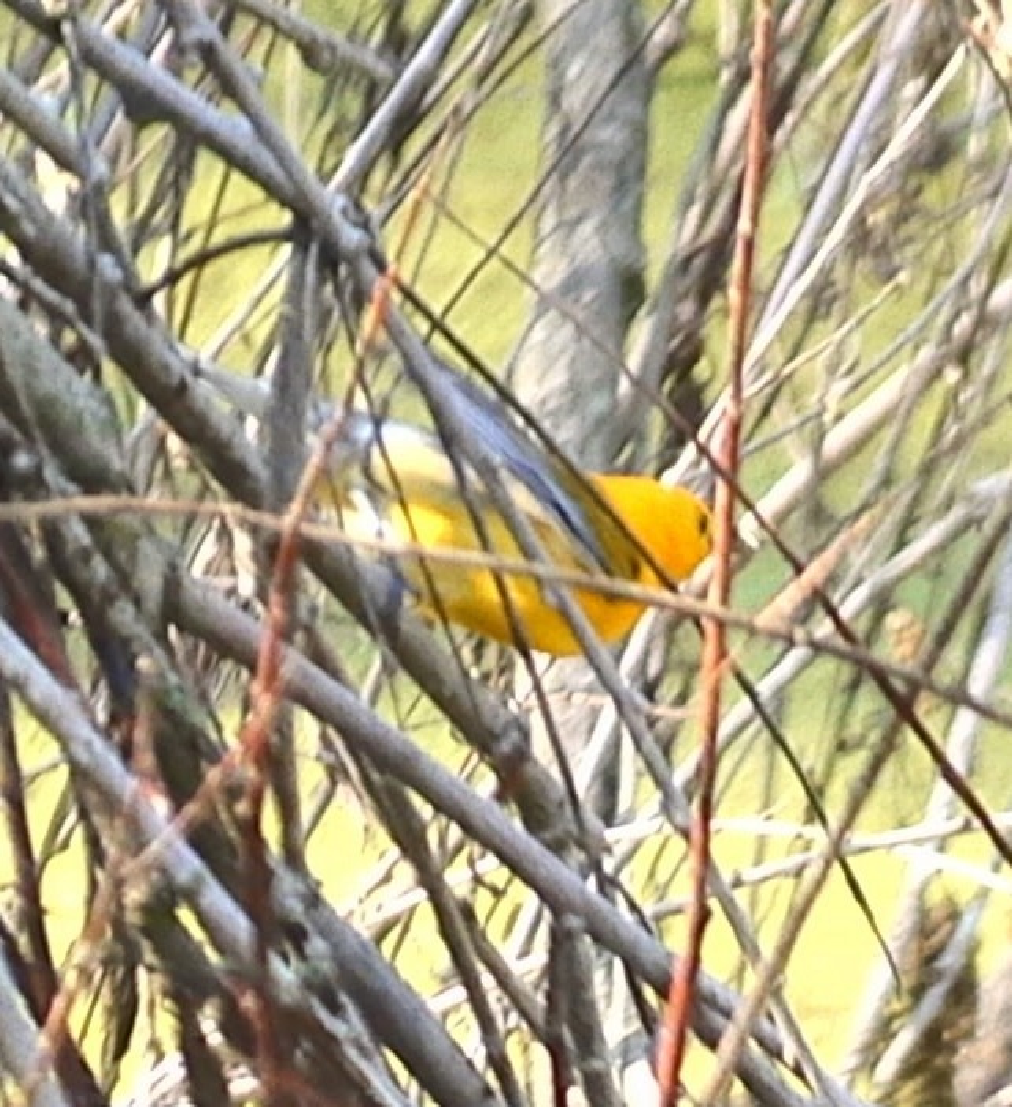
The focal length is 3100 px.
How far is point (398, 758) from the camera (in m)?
0.478
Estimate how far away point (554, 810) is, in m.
0.527
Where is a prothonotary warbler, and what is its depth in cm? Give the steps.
Location: (548, 503)
Edge pixels: (325, 474), (690, 572)
Apparent size = √((690 − 325)² + (572 − 474)²) = 378 px
Real size ≈ 8.5 cm
Distance from the camera = focal length × real size ÷ apparent size = 3100 × 8.5 ÷ 378 = 69.7 cm
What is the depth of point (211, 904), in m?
0.452
